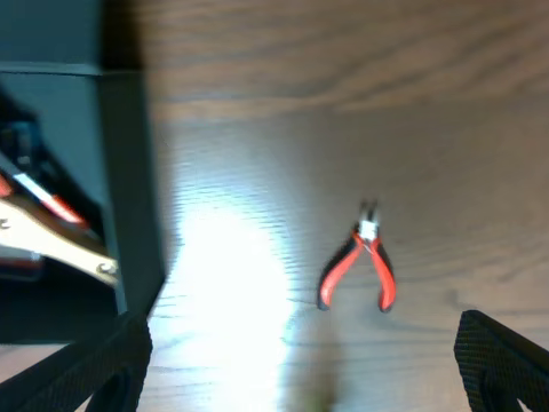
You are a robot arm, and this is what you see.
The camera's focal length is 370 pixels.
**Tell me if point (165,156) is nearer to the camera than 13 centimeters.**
no

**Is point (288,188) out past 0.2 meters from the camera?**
yes

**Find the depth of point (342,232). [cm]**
32.4

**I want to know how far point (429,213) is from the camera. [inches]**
12.5

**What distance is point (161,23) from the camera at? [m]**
0.266

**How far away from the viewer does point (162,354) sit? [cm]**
37.4

